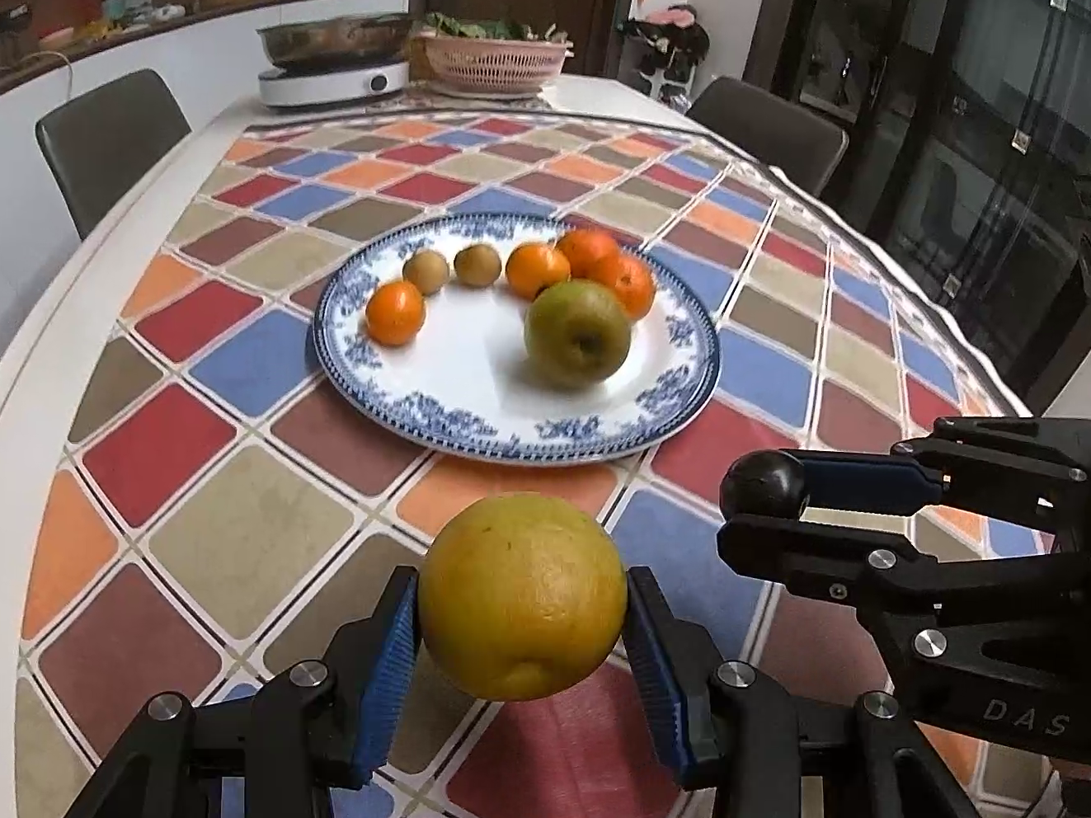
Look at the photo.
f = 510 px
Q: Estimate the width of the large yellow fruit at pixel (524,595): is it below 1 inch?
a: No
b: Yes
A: a
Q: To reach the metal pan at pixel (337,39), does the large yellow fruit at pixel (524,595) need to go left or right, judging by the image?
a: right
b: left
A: b
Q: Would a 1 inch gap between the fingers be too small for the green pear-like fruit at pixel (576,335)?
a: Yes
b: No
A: a
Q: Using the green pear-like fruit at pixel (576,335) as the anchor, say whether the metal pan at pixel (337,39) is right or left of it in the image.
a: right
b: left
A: b
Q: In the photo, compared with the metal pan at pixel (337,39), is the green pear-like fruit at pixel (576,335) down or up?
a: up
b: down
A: b
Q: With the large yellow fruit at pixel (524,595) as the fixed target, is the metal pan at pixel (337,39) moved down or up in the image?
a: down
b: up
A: a
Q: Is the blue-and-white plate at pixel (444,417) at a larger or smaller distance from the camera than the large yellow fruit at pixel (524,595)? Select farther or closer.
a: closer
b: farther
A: b
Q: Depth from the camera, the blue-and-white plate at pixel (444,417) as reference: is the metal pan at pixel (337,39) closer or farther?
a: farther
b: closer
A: a
